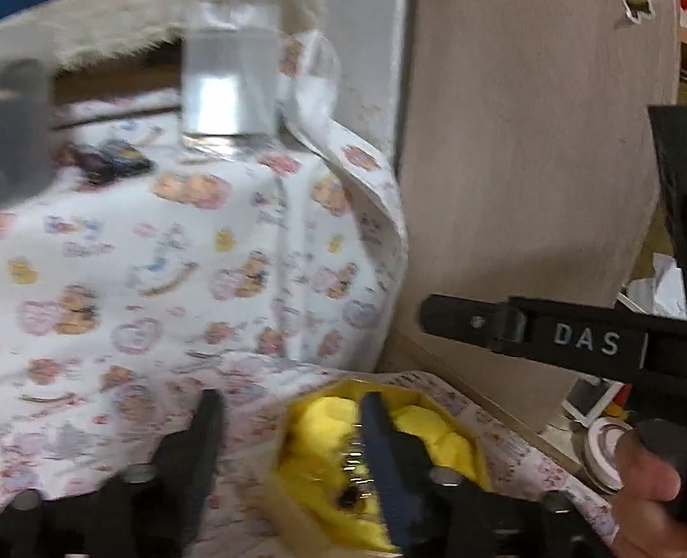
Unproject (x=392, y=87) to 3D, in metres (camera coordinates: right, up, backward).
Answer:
(0.046, 0.161, -0.301)

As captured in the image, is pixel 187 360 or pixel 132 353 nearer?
pixel 132 353

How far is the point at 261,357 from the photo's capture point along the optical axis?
0.981 ft

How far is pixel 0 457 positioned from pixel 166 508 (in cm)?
21.8

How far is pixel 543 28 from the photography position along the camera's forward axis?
19.3 centimetres

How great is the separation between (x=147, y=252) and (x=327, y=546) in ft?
0.600

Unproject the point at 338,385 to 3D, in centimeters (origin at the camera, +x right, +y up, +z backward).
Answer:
(-0.2, -6.5, -23.4)

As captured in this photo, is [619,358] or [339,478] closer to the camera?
[619,358]

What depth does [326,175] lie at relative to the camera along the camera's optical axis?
0.920 feet

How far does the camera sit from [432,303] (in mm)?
183

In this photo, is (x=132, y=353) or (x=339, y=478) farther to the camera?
(x=132, y=353)

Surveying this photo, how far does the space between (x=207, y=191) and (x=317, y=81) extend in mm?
121

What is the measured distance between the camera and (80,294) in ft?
0.633

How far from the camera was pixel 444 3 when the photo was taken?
0.770ft

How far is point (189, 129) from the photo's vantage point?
0.846 feet

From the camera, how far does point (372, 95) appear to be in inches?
12.57

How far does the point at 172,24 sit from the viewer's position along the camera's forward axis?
0.218 metres

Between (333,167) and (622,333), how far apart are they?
23.3 centimetres

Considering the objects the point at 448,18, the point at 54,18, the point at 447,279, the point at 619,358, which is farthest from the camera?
the point at 447,279

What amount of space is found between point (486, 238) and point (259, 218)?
0.540ft

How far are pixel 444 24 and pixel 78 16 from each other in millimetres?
257

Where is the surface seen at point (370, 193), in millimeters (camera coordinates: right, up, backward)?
(21, 64, -287)

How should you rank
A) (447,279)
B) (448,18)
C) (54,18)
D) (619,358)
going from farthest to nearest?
(447,279) → (448,18) → (54,18) → (619,358)
